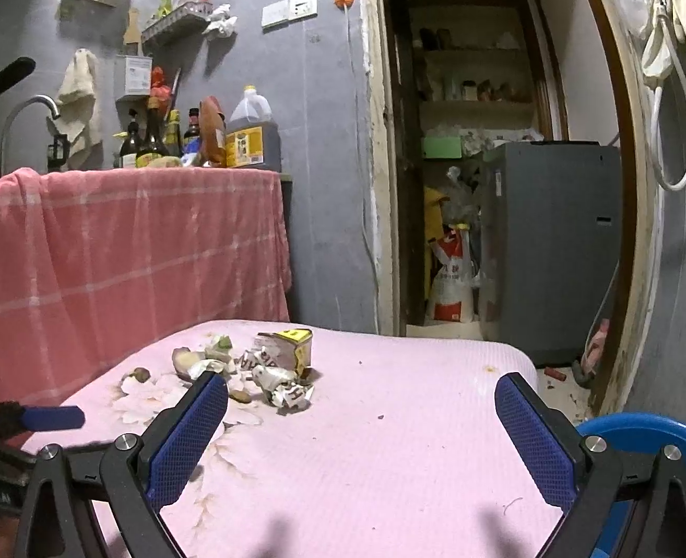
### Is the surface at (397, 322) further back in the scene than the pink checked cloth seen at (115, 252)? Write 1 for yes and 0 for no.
1

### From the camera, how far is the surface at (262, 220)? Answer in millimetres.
approx. 668 millimetres

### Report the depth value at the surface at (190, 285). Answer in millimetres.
approx. 488 millimetres

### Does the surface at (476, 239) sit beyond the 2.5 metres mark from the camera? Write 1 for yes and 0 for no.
0

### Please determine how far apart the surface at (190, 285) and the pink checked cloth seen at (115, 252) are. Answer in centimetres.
approx. 16.0 centimetres

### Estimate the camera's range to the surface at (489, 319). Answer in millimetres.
approx. 1288 millimetres

